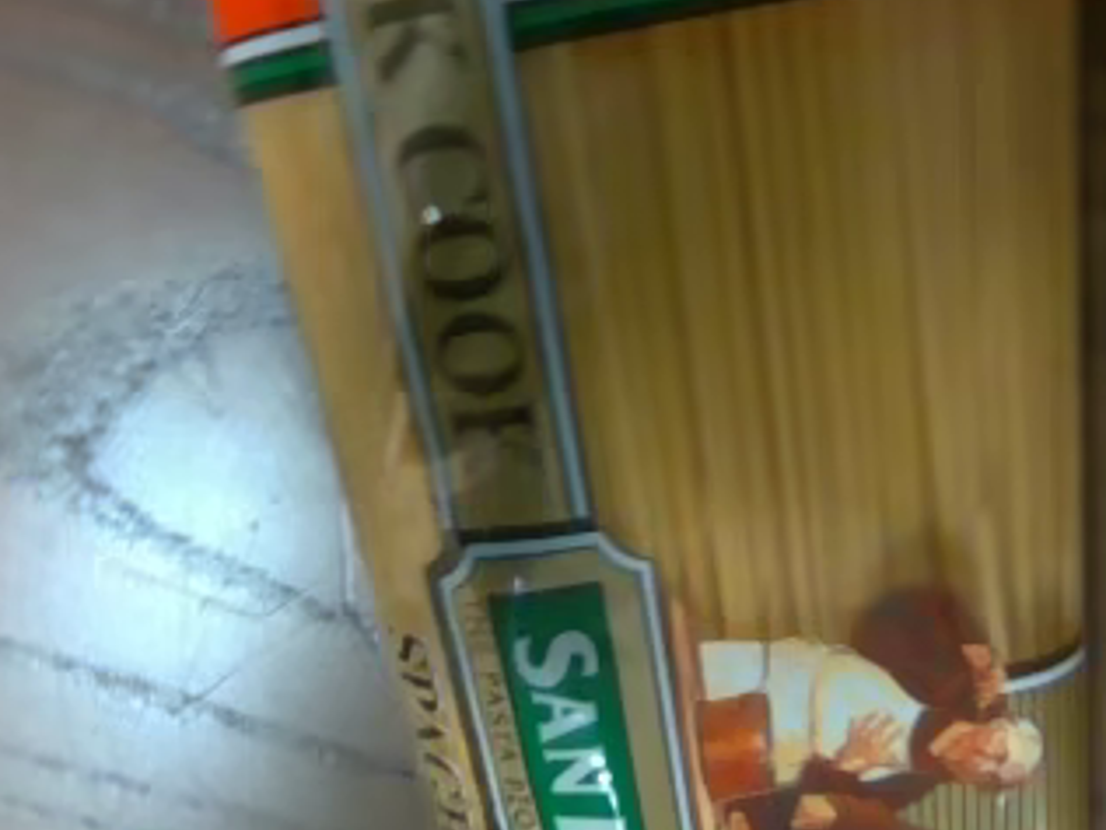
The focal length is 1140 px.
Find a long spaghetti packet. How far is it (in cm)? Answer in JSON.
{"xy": [673, 176], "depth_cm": 10.6}
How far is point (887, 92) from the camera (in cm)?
10.5
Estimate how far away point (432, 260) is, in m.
0.110
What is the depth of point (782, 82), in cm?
10.4
